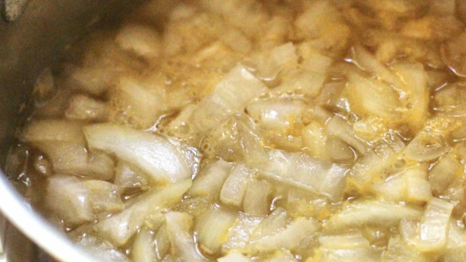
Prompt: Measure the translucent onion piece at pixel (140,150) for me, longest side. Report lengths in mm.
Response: Estimated 29 mm.

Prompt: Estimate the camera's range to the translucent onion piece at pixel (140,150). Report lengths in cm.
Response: That's 29.7 cm.

